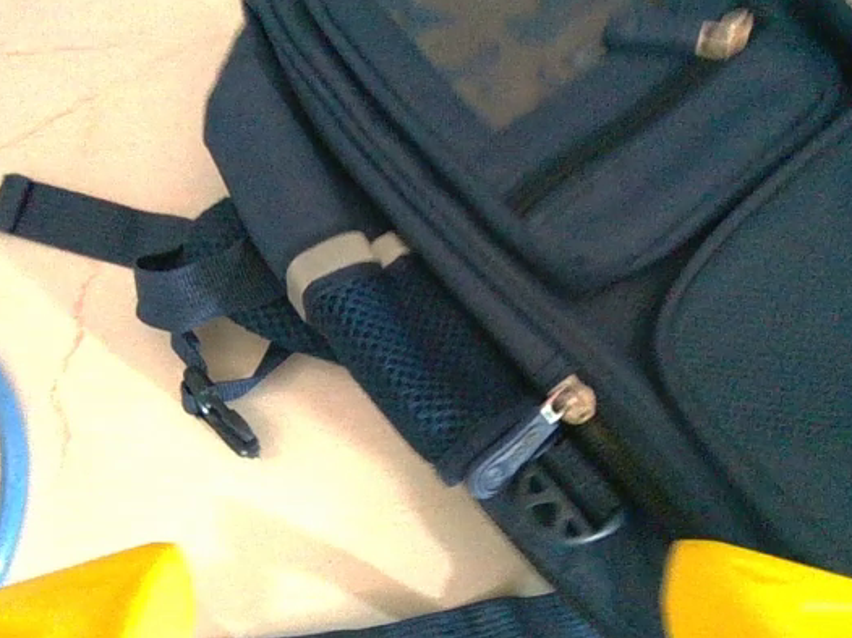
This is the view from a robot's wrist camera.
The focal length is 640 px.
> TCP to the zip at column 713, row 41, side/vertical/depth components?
Looks like 9.5 centimetres right, 7.0 centimetres up and 16.3 centimetres forward.
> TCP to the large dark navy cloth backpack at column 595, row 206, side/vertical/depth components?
Looks like 5.3 centimetres right, 2.3 centimetres up and 12.9 centimetres forward.
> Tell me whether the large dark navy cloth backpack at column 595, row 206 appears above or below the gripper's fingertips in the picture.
In the picture, the large dark navy cloth backpack at column 595, row 206 is above the gripper's fingertips.
